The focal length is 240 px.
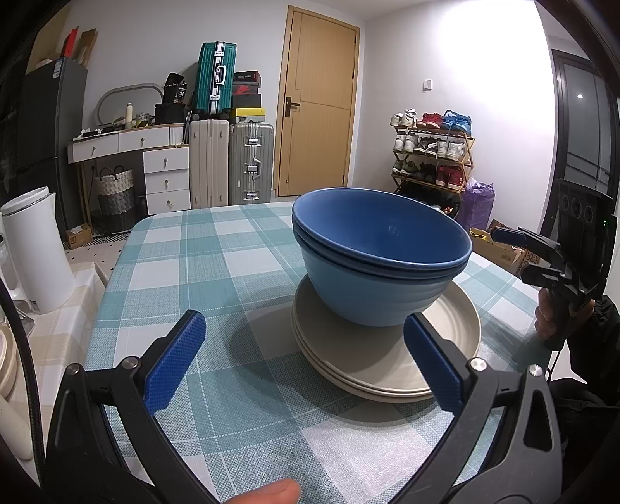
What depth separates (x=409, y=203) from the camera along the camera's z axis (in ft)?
0.936

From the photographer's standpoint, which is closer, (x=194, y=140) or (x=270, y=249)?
(x=270, y=249)

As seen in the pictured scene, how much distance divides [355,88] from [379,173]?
53.10 inches

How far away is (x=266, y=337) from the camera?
25.4 cm

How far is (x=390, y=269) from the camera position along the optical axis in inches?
5.92

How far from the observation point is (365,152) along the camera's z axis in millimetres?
3137

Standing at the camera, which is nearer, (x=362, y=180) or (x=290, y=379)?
(x=290, y=379)

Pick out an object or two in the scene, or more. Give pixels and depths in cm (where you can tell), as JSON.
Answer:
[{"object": "shoe rack", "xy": [432, 151], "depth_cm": 179.8}, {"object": "white kettle", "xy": [37, 248]}, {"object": "table", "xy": [240, 388], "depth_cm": 18.7}]

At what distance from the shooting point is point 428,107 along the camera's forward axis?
2075mm

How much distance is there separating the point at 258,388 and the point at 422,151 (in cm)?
224.9

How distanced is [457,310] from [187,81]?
261.3cm

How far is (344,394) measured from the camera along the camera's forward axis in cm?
18.9

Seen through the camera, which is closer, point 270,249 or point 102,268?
point 270,249

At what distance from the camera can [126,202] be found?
1.648m

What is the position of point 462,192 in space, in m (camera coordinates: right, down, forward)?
(1.411, -0.437, 1.719)

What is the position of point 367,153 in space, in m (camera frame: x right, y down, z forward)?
(0.907, -1.238, 3.108)

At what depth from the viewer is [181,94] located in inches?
65.76

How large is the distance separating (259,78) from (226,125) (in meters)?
0.707
